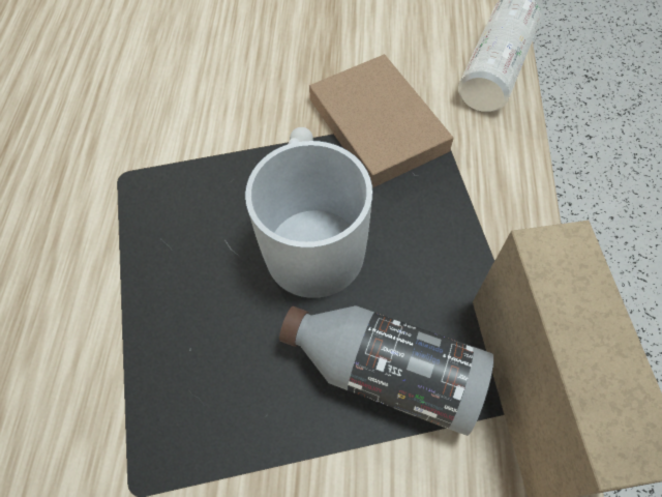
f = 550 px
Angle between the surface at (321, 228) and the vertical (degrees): 90
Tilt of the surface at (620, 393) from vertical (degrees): 90
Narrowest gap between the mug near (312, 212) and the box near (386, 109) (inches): 1.6
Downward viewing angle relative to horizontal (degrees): 62
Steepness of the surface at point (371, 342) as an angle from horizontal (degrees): 1
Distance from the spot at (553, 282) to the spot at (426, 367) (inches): 4.2
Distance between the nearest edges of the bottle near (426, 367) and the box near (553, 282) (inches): 0.3
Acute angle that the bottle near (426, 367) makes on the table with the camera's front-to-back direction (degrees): 67
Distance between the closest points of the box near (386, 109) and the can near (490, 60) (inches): 1.6
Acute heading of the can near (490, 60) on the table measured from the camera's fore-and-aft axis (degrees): 27
